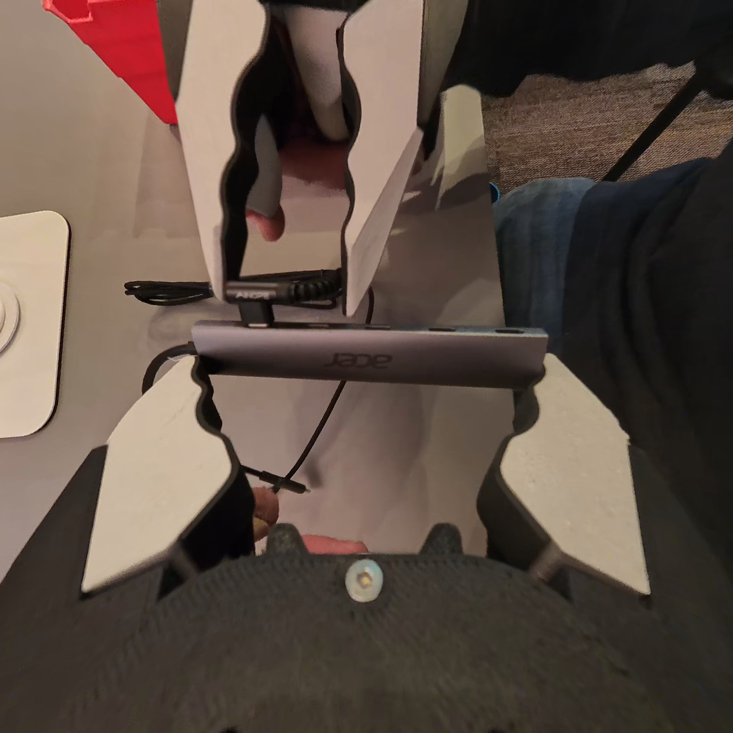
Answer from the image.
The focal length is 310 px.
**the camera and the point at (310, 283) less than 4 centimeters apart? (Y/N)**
N

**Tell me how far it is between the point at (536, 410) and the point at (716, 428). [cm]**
18.7 centimeters

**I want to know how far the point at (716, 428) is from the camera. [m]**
0.183 meters

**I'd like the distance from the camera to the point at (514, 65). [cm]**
19.4 centimeters

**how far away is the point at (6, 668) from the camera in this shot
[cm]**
4.4 centimeters

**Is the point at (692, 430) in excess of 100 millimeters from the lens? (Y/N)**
Y

